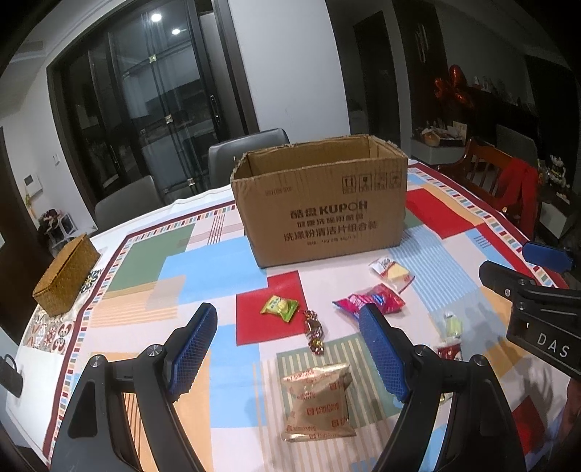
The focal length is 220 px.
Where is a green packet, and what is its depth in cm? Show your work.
Pixel: (279, 306)
Edge pixels: (266, 302), (295, 312)
Span in pixels = √((295 - 266)² + (312 - 302)²) = 31 px
True span ≈ 4.0 cm
Depth = focal length × true span / span in pixels = 220 × 4.0 / 31 = 28.4 cm
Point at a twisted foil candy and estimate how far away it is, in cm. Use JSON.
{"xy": [315, 330], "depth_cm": 23.2}
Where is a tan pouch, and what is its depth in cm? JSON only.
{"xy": [319, 403], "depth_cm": 15.4}
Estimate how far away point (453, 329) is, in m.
0.193
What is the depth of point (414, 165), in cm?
59.2
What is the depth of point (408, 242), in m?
0.329
